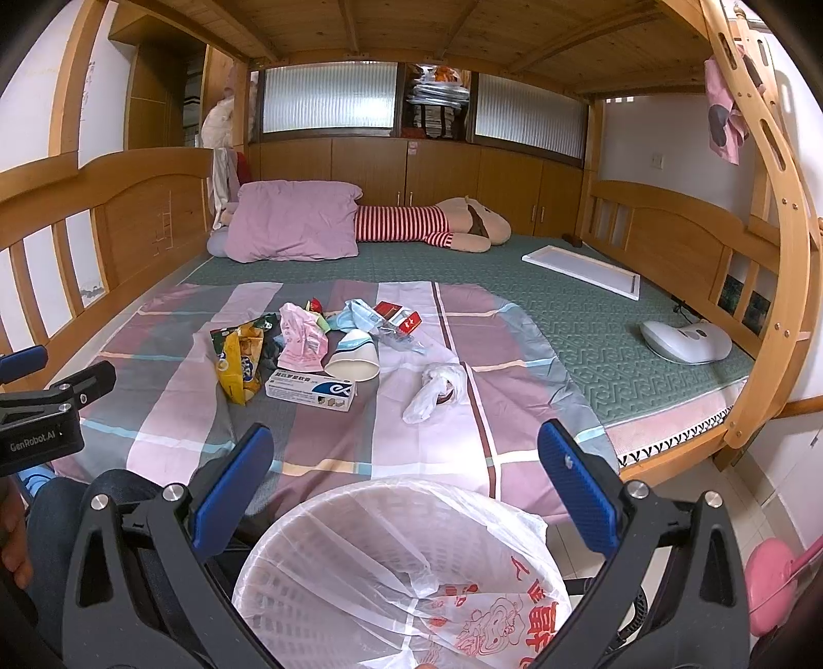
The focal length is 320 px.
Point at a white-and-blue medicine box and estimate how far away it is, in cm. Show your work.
Position in the image: (311, 391)
Edge pixels: (306, 405), (312, 374)
Apparent span = sqrt((312 - 306)^2 + (405 - 374)^2) = 32 px
Physical span ≈ 4.8 cm
Distance = focal length * physical span / apparent span = 320 * 4.8 / 32 = 48.0 cm
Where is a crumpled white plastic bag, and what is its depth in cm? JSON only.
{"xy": [434, 391], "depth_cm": 42.7}
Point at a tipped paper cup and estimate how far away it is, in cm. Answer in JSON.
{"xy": [354, 356], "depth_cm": 50.4}
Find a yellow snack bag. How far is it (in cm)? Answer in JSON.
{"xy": [237, 363], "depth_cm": 41.2}
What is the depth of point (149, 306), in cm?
67.9
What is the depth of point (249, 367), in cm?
44.2
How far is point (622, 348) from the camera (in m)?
0.643
